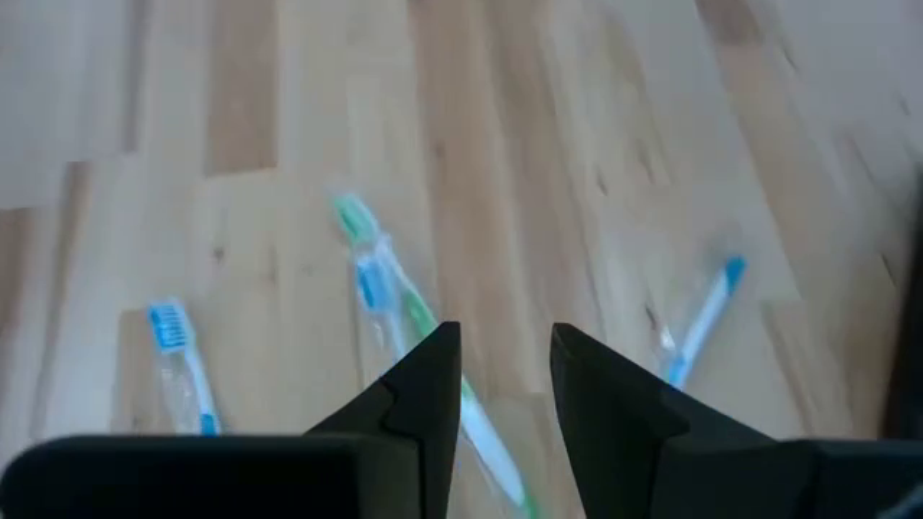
L/R offset from the gripper to the toothbrush at pixel (170, 325) (cm)	left: 15.8
the toothbrush at pixel (170, 325) ahead of fingertips along the gripper's pointing direction (cm)	11.2
